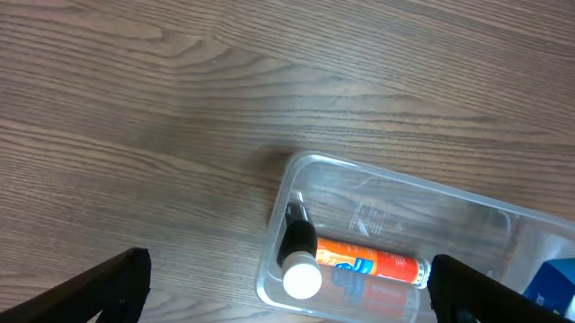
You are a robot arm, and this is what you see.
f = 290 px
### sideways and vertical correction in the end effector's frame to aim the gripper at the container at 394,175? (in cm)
Go 12.1 cm to the right and 8.8 cm down.

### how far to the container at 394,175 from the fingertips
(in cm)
The container at 394,175 is 26.9 cm away.

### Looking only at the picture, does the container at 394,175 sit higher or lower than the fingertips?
In the picture, the container at 394,175 appears higher than the fingertips.

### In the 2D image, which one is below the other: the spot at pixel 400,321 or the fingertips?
The spot at pixel 400,321 appears below the fingertips in the 2D image.

